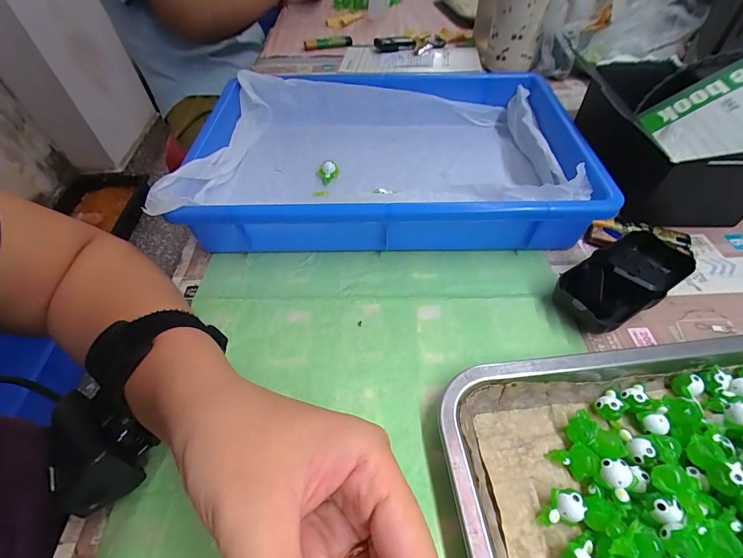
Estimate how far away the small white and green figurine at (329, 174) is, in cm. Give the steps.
Opposite edges: (319, 178), (336, 164)
True span: about 2.3 cm
Apparent span = sqrt((336 - 319)^2 + (178 - 164)^2) = 22 px
Focal length: about 360 px
Depth = focal length * true span / apparent span = 360 * 2.3 / 22 = 37.6 cm
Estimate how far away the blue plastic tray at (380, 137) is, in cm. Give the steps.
Opposite edges: (145, 197), (624, 197)
True span: about 49.5 cm
Apparent span = 624 - 145 = 479 px
Depth = focal length * true span / apparent span = 360 * 49.5 / 479 = 37.2 cm
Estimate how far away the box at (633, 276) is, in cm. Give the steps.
Opposite edges: (577, 323), (692, 252)
True span: about 10.3 cm
Apparent span = sqrt((692 - 577)^2 + (323 - 252)^2) = 135 px
Depth = focal length * true span / apparent span = 360 * 10.3 / 135 = 27.5 cm
